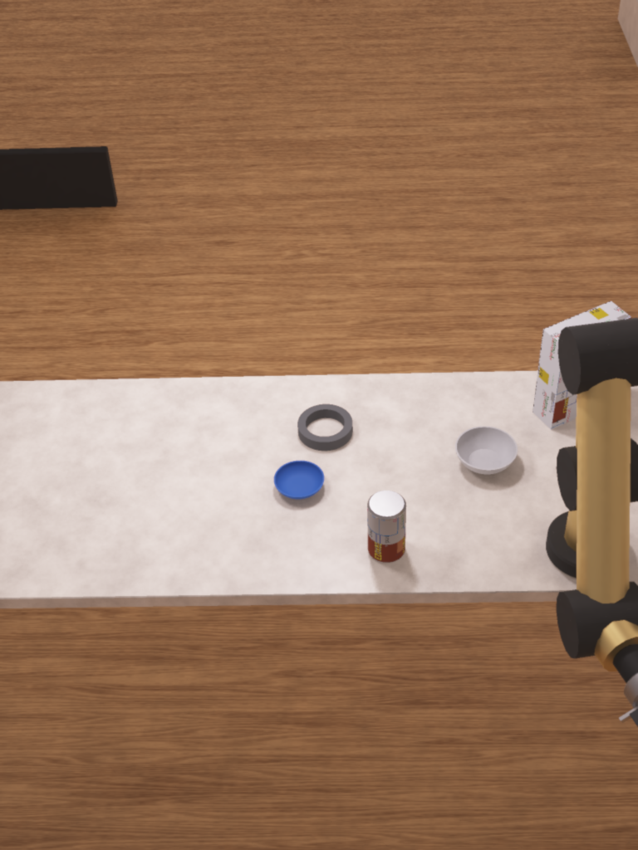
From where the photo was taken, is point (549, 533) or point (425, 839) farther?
point (425, 839)

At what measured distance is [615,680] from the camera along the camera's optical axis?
2.479 m

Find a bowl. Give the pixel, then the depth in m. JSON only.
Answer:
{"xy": [299, 479], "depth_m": 2.093}

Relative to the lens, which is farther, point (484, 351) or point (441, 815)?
point (484, 351)

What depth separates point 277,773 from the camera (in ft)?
7.703

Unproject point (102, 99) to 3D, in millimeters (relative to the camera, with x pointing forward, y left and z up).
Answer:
(4504, 871, 1313)

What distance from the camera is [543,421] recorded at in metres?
2.179

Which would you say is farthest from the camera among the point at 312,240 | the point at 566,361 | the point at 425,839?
the point at 312,240

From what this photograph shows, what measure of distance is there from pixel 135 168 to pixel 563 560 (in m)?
2.730

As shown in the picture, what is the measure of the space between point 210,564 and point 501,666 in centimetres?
87.1

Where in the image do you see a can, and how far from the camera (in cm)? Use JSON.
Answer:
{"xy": [386, 526], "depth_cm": 187.5}

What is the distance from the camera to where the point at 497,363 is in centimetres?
325.8

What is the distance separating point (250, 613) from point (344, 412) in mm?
689

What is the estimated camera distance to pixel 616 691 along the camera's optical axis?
8.063 ft

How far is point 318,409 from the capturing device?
7.214ft

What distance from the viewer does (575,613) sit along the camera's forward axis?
1.692 m

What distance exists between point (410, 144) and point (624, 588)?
109.21 inches

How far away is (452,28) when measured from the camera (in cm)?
484.6

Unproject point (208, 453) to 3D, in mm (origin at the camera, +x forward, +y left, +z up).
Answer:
(2156, 214, -55)
